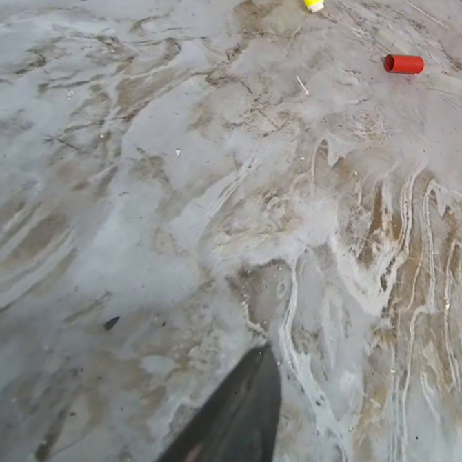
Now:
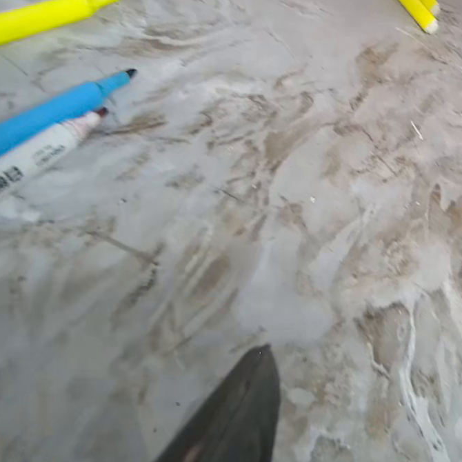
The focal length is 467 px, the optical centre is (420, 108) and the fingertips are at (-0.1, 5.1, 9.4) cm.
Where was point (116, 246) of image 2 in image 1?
out of view
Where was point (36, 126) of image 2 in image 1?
out of view
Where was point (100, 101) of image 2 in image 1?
out of view
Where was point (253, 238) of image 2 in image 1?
[99, 193]
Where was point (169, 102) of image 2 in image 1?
out of view
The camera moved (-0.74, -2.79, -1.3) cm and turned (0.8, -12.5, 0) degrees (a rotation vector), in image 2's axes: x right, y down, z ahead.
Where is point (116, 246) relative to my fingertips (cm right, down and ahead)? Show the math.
In image 1: out of view, so can't triangulate
Depth by eye ≈ 23.2 cm
Right of the camera ≈ -15.1 cm
Down from the camera ≈ 6.4 cm
Offset = (right, down, depth) - fingertips = (-15.1, 6.4, 23.2) - (-0.1, 5.1, 9.4) = (-15.0, 1.3, 13.8) cm
Is that point where the fingertips would close? no
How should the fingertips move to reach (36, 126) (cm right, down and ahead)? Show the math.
In image 1: out of view, so can't triangulate
Depth by eye ≈ 23.7 cm
Right of the camera = (x - centre x) * depth / focal length = (36 - 420) * 23.7 / 467 = -19.5 cm
Down from the camera = (y - centre y) * depth / focal length = (126 - 108) * 23.7 / 467 = 0.9 cm
Offset = (right, down, depth) - fingertips = (-19.5, 0.9, 23.7) - (-0.1, 5.1, 9.4) = (-19.4, -4.2, 14.3) cm
Is that point where the fingertips would close? no
